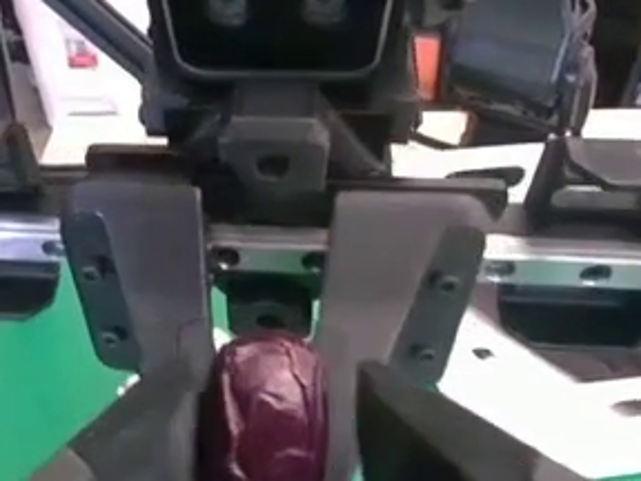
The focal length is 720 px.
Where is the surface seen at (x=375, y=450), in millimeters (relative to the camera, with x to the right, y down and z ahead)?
(7, 27, 95)

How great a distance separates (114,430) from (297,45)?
95mm

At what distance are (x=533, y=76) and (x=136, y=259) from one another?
0.379m

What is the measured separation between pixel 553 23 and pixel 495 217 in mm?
329

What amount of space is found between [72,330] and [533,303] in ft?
1.037

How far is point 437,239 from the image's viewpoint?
140mm

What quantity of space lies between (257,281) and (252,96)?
0.044 meters

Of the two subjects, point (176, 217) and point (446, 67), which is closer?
point (176, 217)

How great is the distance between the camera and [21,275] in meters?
0.182

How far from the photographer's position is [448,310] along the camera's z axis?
0.488ft

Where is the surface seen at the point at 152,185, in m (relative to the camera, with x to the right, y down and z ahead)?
(-0.033, -0.011, 0.137)

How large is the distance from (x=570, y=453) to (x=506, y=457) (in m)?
0.299

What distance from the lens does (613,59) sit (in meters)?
2.128

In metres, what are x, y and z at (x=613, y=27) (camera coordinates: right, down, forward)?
(0.783, -0.578, 2.114)

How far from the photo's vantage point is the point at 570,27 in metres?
0.461

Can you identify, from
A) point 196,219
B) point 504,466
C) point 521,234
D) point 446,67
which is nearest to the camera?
point 504,466

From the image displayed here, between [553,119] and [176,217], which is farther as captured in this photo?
[553,119]

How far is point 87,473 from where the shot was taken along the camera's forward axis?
0.065m

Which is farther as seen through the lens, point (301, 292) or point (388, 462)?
point (301, 292)

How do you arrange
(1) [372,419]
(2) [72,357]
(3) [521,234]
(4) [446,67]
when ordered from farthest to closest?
(4) [446,67] > (2) [72,357] > (3) [521,234] > (1) [372,419]

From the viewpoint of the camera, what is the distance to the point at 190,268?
0.139 meters

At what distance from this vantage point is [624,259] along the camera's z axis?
0.535ft

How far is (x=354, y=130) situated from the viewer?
16.0 cm
